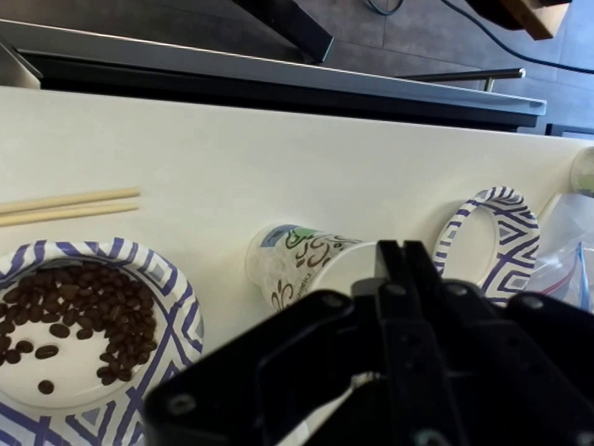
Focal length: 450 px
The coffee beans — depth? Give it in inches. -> Approximately 12.1 inches
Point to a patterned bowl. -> x=179, y=323
